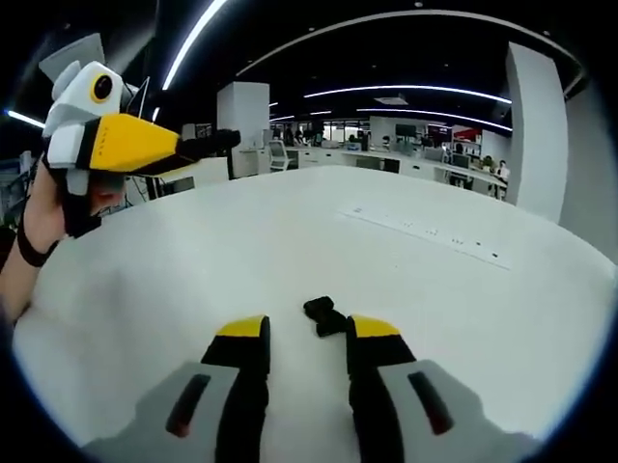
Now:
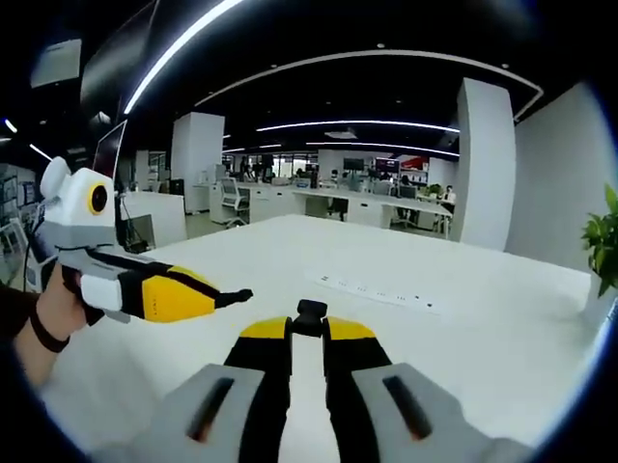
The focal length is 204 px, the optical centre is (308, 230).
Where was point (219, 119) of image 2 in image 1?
[263, 86]
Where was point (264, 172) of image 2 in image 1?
[314, 138]
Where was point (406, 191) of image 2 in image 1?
[459, 160]
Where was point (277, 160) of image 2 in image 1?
[328, 127]
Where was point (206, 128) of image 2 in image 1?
[250, 97]
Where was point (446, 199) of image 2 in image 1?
[499, 174]
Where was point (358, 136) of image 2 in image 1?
[409, 102]
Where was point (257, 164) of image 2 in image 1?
[307, 130]
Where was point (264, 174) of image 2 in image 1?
[314, 139]
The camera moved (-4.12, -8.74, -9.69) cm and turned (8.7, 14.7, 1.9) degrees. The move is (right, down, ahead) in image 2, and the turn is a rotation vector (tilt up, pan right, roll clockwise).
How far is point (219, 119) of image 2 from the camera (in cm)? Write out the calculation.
Same point in image 1: (263, 86)
Lens distortion: too large to triangulate
Estimated depth ≈ 427.0 cm
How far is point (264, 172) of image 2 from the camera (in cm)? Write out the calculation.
Same point in image 1: (314, 138)
Lens distortion: too large to triangulate
Estimated depth ≈ 457.3 cm
